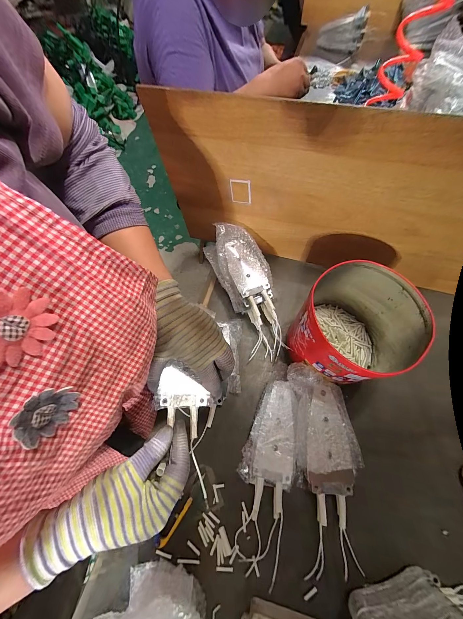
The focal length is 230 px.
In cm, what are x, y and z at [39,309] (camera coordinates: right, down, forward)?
(-10.7, 0.0, 12.6)

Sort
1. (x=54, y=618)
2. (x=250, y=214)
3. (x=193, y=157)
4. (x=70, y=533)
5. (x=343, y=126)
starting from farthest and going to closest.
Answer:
(x=54, y=618) > (x=250, y=214) > (x=193, y=157) > (x=343, y=126) > (x=70, y=533)

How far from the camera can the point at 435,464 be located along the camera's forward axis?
0.337 metres

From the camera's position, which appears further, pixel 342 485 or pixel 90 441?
pixel 342 485

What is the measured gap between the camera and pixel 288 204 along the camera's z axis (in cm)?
38.8

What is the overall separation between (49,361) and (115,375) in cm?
4.8

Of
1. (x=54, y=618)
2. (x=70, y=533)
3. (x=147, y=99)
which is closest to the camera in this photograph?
(x=70, y=533)

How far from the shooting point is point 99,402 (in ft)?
0.541

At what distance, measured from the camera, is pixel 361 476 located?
34.6cm

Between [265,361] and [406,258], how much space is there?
0.315 m

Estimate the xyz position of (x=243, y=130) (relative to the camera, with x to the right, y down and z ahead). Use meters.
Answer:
(0.016, -0.235, 0.299)

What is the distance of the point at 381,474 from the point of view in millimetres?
343

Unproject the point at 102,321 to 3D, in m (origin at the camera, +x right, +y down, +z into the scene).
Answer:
(-0.089, 0.008, 0.156)

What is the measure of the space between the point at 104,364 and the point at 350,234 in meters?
0.421

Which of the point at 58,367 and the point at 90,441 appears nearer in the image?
the point at 58,367

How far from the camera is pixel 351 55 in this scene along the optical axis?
916mm

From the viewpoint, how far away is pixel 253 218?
17.22 inches

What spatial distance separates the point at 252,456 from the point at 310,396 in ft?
0.408

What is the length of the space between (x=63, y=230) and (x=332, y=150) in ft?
1.048

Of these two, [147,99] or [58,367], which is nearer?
[58,367]

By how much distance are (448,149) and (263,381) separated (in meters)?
0.391

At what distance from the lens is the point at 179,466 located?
240mm

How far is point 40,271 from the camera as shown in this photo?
4.98 inches
